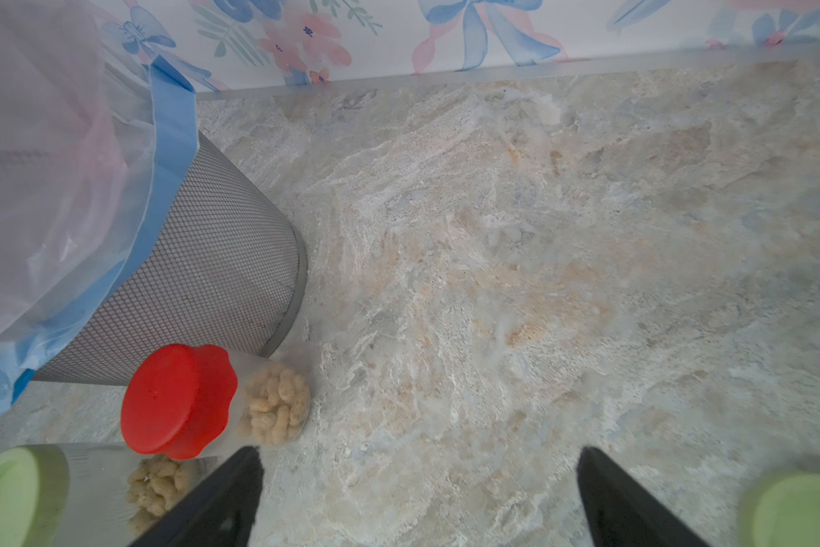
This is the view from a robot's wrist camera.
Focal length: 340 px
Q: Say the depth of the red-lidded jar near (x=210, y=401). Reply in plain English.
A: The image puts the red-lidded jar near (x=210, y=401) at a depth of 22.2 centimetres.
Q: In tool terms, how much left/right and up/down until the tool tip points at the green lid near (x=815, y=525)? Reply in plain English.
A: Relative to where the gripper currently aims, the green lid near (x=815, y=525) lies 23.5 centimetres to the right and 12.9 centimetres down.
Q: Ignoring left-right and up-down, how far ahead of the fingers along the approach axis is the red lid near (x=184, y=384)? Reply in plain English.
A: The approach depth from the fingertips to the red lid near (x=184, y=384) is about 10.2 centimetres.
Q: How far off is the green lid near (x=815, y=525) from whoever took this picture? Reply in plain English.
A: In this image, the depth of the green lid near (x=815, y=525) is roughly 20.2 centimetres.
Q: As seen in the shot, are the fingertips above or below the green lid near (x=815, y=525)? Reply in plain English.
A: In the shot, the fingertips are above the green lid near (x=815, y=525).
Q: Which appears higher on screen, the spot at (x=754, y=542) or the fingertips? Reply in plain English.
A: The fingertips are higher in the picture.
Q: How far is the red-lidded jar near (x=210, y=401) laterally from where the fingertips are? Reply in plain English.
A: The lateral shift required before the jaws line up with the red-lidded jar near (x=210, y=401) is 14.2 centimetres to the left.
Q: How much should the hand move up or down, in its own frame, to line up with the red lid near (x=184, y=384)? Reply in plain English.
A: The up/down move of the end effector in its own frame that lines it up with the red lid near (x=184, y=384) is 7.0 centimetres down.
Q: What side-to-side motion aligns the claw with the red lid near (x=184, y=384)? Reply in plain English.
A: With respect to the gripper tips, the lateral displacement of the red lid near (x=184, y=384) is 15.8 centimetres to the left.
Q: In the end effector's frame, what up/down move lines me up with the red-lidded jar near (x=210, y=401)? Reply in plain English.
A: The up/down offset of the red-lidded jar near (x=210, y=401) from the tool axis, in the gripper's own frame, is 8.1 centimetres down.
